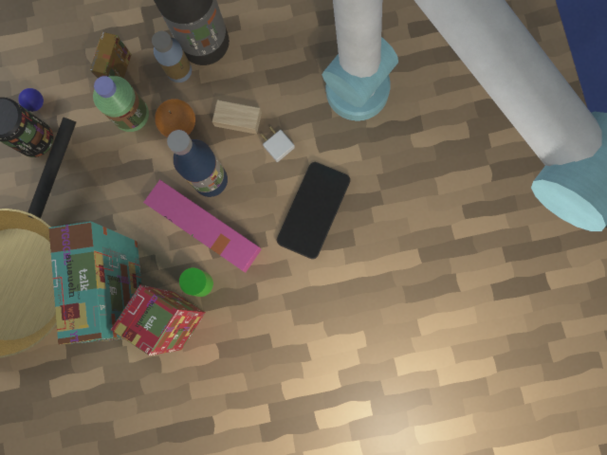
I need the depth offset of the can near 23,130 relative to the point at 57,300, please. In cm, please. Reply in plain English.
It's 15.2 centimeters deeper.
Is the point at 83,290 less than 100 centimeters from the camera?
yes
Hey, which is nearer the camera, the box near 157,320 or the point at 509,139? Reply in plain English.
Going with the box near 157,320.
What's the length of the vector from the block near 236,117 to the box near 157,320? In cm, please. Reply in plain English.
38.3 centimeters
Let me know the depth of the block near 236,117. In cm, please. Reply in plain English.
105.9 centimeters.
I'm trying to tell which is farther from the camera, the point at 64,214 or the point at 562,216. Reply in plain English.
The point at 64,214 is more distant.
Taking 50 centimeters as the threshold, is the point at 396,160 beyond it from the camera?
yes
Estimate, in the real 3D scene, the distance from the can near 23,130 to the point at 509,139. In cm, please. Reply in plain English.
78.9 centimeters
